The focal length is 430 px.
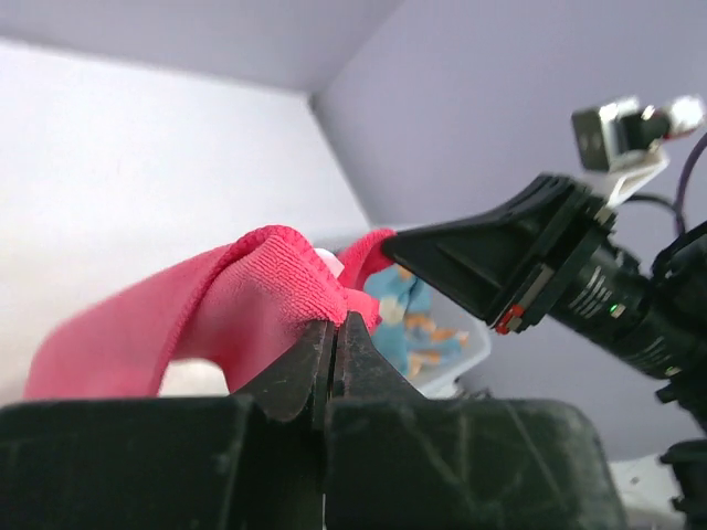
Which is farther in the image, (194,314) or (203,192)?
(203,192)

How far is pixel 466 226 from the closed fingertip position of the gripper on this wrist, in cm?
15.1

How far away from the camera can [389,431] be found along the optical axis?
3.2 centimetres

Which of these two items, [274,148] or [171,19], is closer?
[171,19]

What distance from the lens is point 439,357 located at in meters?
0.740

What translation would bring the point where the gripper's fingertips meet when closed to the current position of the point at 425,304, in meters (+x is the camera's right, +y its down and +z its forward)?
(0.134, 0.045, 0.649)

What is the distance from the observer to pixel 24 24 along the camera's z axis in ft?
1.760

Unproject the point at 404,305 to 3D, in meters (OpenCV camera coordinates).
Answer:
(0.074, 0.053, 0.670)

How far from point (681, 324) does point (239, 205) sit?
58.6cm

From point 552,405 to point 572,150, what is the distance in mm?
765

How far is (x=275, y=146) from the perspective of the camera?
2.669ft

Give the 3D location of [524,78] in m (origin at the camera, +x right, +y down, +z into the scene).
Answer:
(0.280, -0.321, 0.715)

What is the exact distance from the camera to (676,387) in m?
0.280

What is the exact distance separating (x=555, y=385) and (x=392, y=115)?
611 millimetres

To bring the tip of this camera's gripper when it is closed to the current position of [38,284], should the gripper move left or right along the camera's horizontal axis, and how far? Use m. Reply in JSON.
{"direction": "left", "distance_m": 0.326}

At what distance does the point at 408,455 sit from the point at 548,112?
2.587 ft

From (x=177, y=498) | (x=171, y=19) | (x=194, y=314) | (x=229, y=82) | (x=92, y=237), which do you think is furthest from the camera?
(x=229, y=82)

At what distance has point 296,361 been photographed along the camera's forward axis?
9.7 cm

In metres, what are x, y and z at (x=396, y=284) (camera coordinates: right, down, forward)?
(0.059, 0.020, 0.647)

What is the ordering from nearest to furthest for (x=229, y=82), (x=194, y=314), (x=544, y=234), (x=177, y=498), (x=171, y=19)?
(x=177, y=498) → (x=194, y=314) → (x=544, y=234) → (x=171, y=19) → (x=229, y=82)

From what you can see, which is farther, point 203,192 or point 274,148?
point 274,148

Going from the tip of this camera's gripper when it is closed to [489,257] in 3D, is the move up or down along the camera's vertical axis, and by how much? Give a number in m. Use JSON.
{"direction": "up", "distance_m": 0.025}

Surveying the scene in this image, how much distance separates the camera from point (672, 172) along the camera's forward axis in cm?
62.2

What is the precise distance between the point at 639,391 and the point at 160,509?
33.78 inches

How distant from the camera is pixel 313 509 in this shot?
0.072 m

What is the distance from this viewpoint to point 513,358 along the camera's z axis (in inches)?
32.54

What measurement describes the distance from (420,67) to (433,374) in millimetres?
572
